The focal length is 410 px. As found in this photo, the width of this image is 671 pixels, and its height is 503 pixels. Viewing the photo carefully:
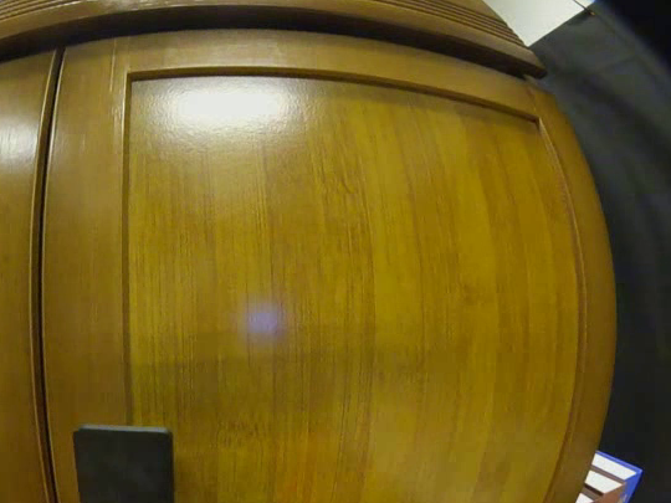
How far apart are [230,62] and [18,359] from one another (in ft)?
0.580

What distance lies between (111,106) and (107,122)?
0.010m

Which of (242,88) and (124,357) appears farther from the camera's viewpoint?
(242,88)

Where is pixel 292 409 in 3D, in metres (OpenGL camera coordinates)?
(-0.013, -0.066, -0.137)

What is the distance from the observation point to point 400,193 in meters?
0.168

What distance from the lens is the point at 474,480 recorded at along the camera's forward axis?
0.504ft

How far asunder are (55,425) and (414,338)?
14.8 cm

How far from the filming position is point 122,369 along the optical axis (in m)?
0.122

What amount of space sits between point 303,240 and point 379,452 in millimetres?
100

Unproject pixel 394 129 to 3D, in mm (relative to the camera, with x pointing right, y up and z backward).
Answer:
(32, 62, -174)

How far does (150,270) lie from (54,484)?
113 millimetres

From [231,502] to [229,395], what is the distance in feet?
0.169

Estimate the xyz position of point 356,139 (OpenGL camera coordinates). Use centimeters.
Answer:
(1.3, 5.4, -16.8)

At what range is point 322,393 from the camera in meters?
0.141

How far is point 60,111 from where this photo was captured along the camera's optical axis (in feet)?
0.447

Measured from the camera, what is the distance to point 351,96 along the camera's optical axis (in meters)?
0.175

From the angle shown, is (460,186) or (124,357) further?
(460,186)

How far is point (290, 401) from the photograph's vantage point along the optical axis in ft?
0.450

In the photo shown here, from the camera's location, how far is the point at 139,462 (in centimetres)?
9.4

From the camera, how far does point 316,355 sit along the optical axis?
14.3 centimetres

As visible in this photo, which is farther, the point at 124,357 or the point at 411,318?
the point at 411,318
